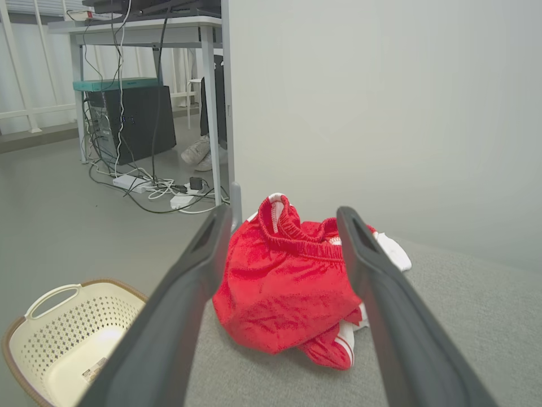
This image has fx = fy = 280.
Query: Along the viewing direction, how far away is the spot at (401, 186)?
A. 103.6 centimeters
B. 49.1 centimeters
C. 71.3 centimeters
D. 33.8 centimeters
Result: C
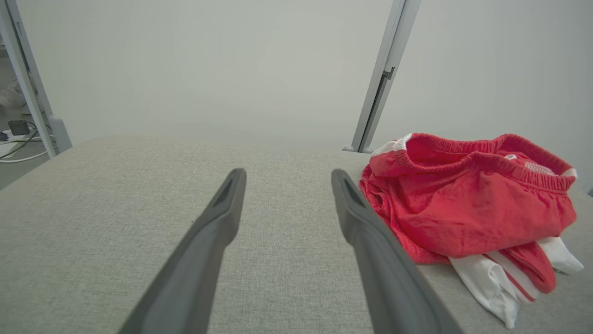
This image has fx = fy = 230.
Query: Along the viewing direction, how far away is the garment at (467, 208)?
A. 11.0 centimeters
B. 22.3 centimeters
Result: B
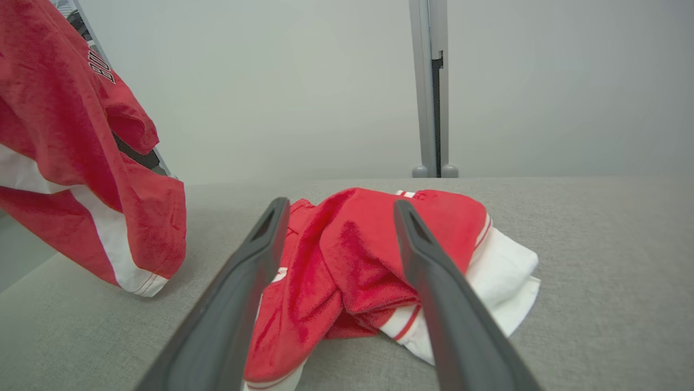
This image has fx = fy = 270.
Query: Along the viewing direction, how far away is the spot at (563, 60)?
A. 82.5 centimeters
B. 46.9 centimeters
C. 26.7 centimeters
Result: B
